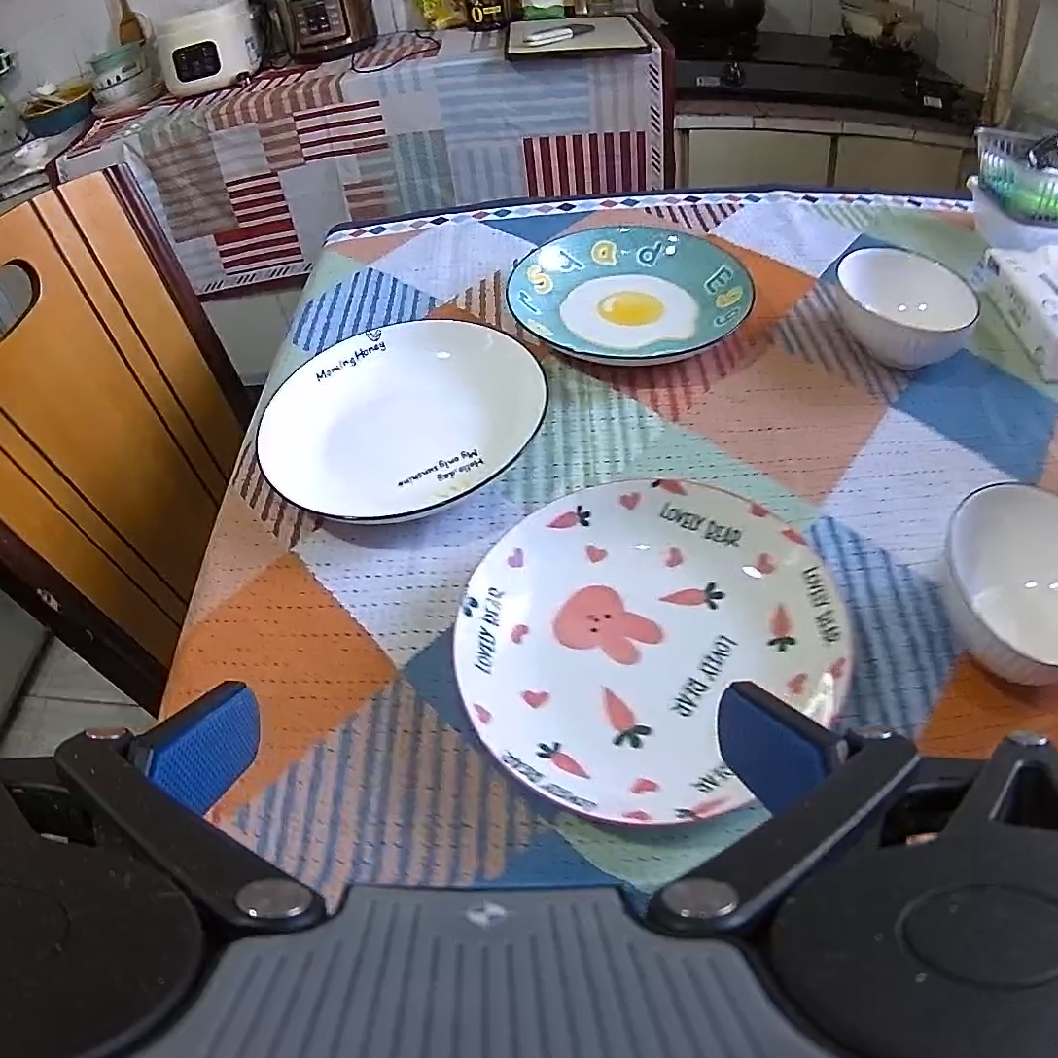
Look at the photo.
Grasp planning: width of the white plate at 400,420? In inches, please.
roughly 7.9 inches

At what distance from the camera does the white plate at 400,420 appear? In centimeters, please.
roughly 51.8 centimeters

